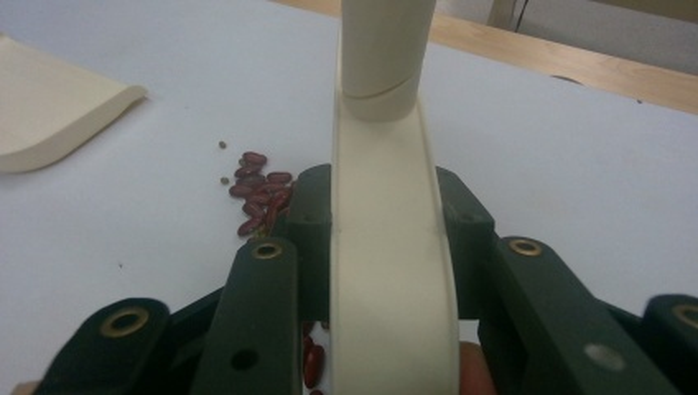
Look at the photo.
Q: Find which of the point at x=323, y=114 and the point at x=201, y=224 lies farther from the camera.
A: the point at x=323, y=114
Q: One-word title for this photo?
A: Gripper
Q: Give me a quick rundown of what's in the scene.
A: A dark gripper is holding a cream-colored piece with a rounded, cylinder-like part at its far end. Below is a white surface with a small pile of dark red beans, and another cream piece sits off to the left. There's a wooden edge along the top.
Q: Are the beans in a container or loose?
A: Loose on the white surface
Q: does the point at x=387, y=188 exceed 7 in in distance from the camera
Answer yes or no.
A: no
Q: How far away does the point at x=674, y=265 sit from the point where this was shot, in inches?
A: roughly 7.2 in
